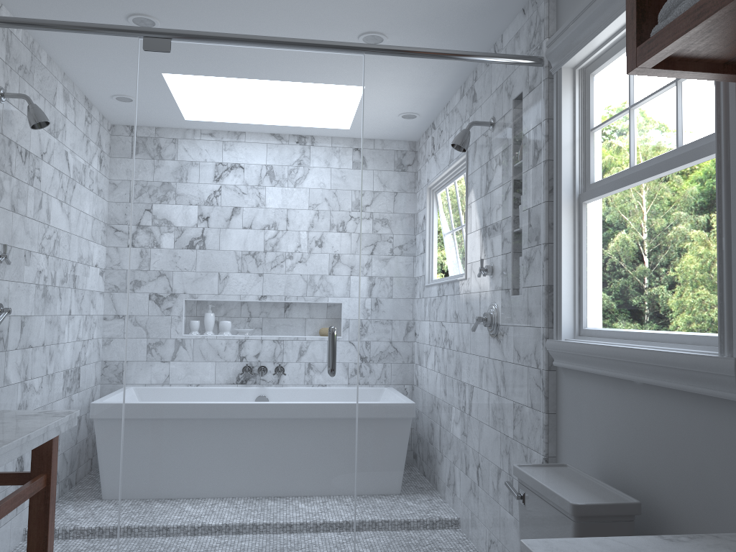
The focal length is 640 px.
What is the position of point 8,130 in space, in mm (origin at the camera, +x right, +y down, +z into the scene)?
(-3215, -1303, 5708)

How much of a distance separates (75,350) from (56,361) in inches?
12.2

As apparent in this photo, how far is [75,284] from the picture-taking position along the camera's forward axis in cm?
588

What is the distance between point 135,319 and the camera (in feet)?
20.6

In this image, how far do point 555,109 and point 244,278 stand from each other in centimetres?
463

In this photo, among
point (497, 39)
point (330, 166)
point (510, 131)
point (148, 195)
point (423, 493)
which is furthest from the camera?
point (330, 166)

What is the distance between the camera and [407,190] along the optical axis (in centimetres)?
747

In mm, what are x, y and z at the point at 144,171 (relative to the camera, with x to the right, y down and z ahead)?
(-2460, -1149, 7004)

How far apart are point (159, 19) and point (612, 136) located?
12492 mm

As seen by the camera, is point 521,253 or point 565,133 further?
point 521,253

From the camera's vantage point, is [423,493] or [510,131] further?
[510,131]

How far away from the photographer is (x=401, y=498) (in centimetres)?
538

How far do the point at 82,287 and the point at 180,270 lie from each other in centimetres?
94

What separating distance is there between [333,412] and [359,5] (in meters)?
3.55

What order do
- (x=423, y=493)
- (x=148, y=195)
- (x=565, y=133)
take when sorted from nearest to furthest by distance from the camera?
(x=565, y=133) → (x=423, y=493) → (x=148, y=195)

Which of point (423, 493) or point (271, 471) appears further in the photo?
point (423, 493)

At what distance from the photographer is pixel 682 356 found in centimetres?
159

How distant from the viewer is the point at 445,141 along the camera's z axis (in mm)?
7082

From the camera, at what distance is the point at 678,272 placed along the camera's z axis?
1231cm

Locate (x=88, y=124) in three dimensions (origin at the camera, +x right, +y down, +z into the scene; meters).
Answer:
(-2.95, -1.60, 6.74)

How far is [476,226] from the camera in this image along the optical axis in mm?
6139

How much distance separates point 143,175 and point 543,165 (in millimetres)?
5523

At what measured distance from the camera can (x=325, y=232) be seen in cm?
697
